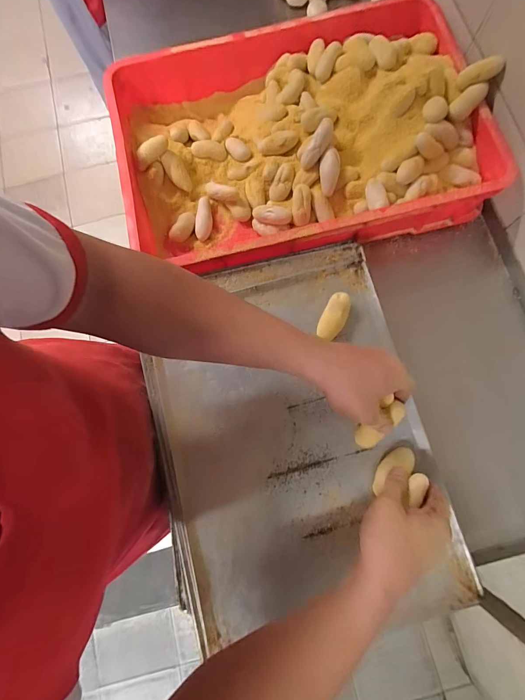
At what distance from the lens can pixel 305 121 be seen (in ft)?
1.86

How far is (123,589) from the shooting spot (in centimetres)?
128.3

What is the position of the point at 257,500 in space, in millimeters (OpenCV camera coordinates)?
(-7, 196, 438)

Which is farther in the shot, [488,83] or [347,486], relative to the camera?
[488,83]

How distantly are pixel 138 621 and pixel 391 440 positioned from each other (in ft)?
4.55

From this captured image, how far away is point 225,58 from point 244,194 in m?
0.28

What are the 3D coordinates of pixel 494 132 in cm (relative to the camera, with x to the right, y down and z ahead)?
(37.2, -35.0, 53.8)

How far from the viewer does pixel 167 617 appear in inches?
50.47

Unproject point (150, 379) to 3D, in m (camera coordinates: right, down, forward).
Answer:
(-0.161, 0.042, 0.480)

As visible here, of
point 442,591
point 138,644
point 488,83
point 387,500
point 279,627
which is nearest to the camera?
point 279,627

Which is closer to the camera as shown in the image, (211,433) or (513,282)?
(211,433)

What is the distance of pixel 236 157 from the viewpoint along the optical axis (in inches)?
24.38

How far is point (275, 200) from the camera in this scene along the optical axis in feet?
1.95

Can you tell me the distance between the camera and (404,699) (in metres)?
1.24

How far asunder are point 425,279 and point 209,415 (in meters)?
0.47

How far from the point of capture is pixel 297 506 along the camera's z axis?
432mm

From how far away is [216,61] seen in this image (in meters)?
0.64

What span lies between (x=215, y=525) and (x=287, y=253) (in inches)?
15.78

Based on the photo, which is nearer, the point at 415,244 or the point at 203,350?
the point at 203,350

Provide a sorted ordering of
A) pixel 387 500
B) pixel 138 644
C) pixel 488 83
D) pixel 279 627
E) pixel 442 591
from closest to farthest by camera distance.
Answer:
pixel 279 627 < pixel 387 500 < pixel 442 591 < pixel 488 83 < pixel 138 644

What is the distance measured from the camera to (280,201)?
0.59 meters

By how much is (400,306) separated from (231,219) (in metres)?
0.37

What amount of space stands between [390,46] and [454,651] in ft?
6.11
